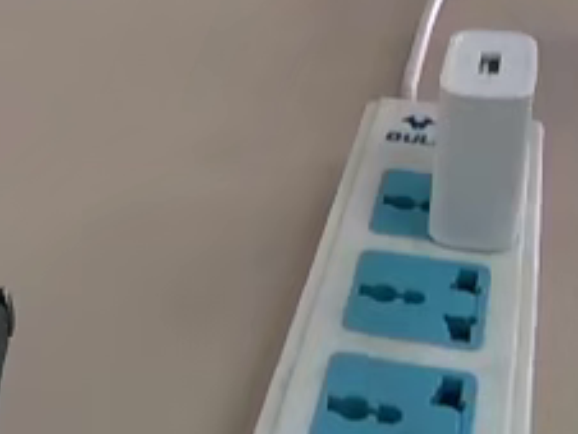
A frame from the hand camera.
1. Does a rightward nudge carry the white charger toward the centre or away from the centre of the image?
Away from the centre
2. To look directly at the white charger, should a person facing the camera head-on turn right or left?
Left
